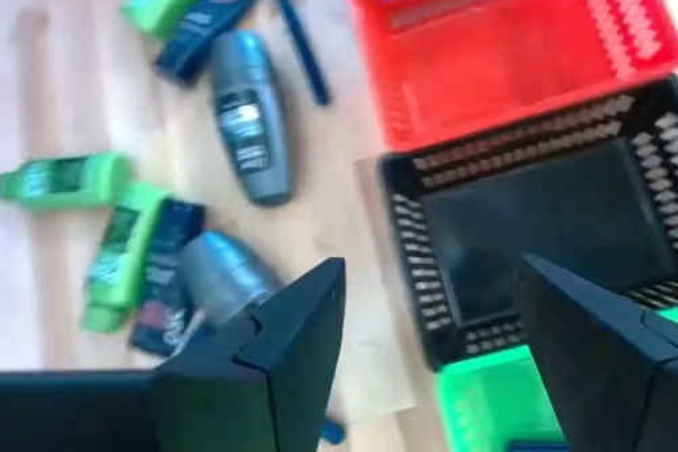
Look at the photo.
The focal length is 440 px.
If the robot turns its camera a little to the left, does the dark packet at column 167, row 302 move toward the middle of the view? yes
In the camera's view, shifting the gripper which way, right or left, would widen the sideways gap to the dark packet at column 167, row 302? right
